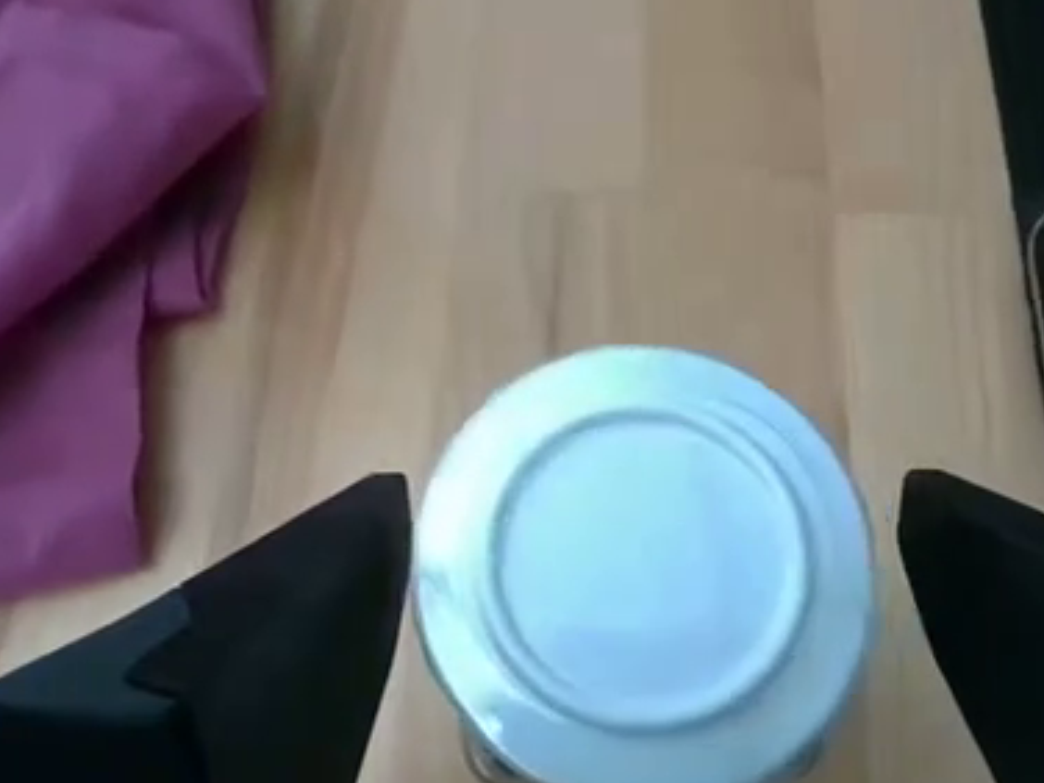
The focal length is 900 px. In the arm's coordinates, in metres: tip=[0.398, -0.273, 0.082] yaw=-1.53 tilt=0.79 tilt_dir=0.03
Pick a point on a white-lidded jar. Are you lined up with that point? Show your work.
White-lidded jar: pixel (648, 559)
Spot straight below the gripper: (643, 521)
Offset right in the image: about -0.001 m
Offset up in the image: about -0.010 m
Image right, in the arm's axes = (cos(yaw), sin(yaw)) = (cos(-1.53), sin(-1.53)) = (0.041, -0.999)
Image up, in the arm's axes = (-sin(yaw), cos(yaw)) = (0.999, 0.041)
Move = offset right * image right + offset up * image up = -0.001 * (0.041, -0.999) + (-0.010) * (0.999, 0.041) = (-0.010, 0.001) m
New position = tip + move = (0.398, -0.273) + (-0.010, 0.001) = (0.388, -0.272) m
Distance to move = sqrt((-0.010)^2 + 0.001^2) = 0.010 m
Lined up (within 0.02 m)? 0.010 < 0.02, so yes
